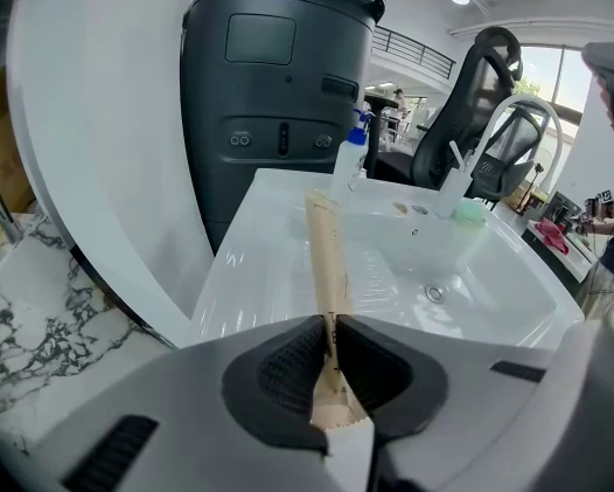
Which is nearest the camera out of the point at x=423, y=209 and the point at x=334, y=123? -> The point at x=423, y=209 is in front.
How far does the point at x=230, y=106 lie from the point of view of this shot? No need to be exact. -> Estimated at 33 centimetres.
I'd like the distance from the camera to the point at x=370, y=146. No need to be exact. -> Its depth is about 67 centimetres.
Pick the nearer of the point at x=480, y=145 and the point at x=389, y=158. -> Should be the point at x=480, y=145.
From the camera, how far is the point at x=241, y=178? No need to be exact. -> 46 centimetres from the camera.
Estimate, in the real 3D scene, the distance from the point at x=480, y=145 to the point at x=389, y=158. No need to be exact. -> Approximately 58 centimetres.
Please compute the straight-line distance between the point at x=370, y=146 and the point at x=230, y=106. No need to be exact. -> Roughly 59 centimetres in a straight line.
